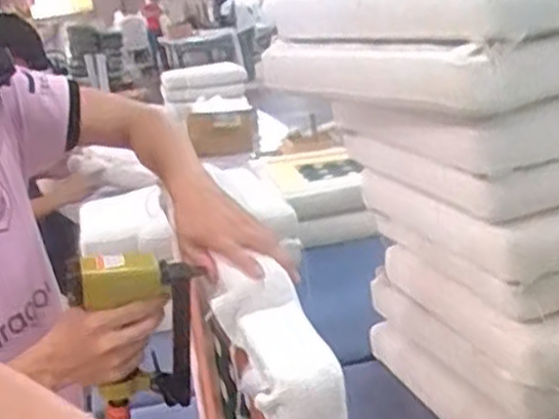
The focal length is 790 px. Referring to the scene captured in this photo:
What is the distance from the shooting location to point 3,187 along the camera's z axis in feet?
3.11

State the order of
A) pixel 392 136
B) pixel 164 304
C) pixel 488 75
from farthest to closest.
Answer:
pixel 392 136 → pixel 488 75 → pixel 164 304

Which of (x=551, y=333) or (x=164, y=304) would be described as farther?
(x=551, y=333)

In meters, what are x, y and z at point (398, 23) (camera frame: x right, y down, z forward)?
(0.152, -0.238, 1.031)

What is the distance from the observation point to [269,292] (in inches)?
32.63

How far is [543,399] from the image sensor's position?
1.12 meters

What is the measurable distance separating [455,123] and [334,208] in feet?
4.05

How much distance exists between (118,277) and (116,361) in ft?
0.30

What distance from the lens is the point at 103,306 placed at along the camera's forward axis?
818 mm

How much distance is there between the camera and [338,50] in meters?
1.12

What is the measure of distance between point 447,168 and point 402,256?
16.06 inches

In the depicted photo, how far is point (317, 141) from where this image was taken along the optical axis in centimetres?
291.2

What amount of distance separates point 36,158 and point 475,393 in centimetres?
75.8

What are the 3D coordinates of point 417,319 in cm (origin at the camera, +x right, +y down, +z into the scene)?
(24.7, 19.7, 141.7)

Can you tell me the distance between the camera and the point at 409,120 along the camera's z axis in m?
1.10

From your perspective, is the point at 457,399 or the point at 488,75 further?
the point at 457,399

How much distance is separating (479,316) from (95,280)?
0.64 m

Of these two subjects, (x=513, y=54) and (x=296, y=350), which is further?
(x=513, y=54)

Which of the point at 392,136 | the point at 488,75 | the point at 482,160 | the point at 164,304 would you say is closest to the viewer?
the point at 164,304

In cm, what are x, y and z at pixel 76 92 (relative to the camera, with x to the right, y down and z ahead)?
(-26.0, -14.9, 101.4)

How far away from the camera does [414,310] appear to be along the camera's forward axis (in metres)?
1.42

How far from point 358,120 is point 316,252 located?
98.7 cm

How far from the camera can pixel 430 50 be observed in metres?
0.96
